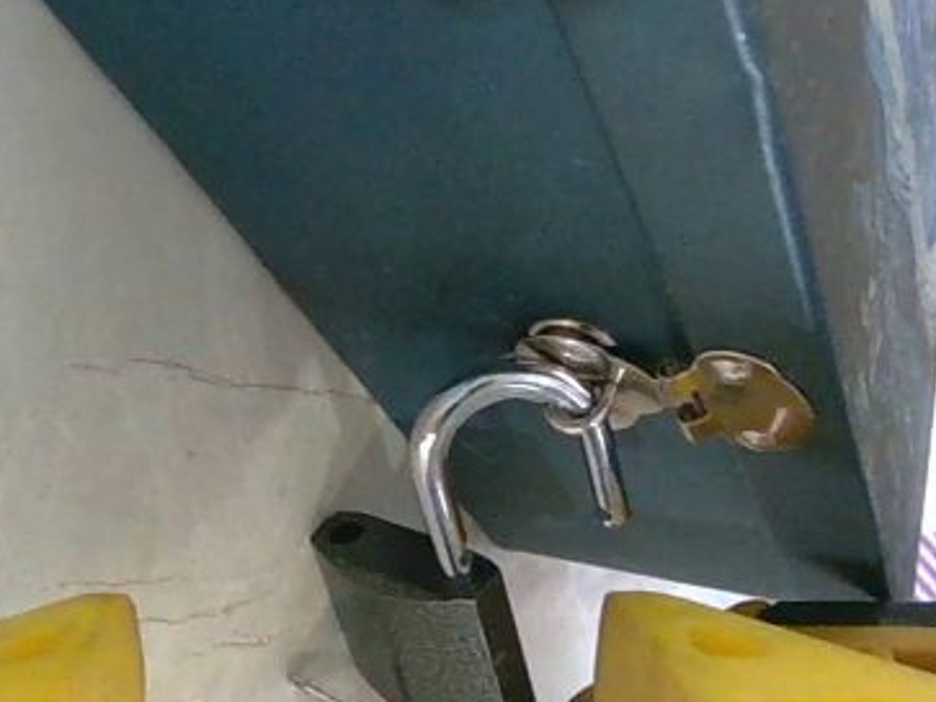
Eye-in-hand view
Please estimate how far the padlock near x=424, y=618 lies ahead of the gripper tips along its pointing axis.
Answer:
The approach depth from the fingertips to the padlock near x=424, y=618 is about 3.7 centimetres.
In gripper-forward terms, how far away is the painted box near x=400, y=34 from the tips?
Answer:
The gripper's remaining advance to be level with the painted box near x=400, y=34 is 2.5 centimetres.
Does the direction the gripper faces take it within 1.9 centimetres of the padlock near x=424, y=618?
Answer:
No
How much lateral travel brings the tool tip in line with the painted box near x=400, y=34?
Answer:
The side offset from the fingertips to the painted box near x=400, y=34 works out to 0.3 centimetres right.
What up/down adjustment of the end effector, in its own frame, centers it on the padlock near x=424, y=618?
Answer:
The up/down offset of the padlock near x=424, y=618 from the tool axis, in the end effector's frame, is 3.3 centimetres down.
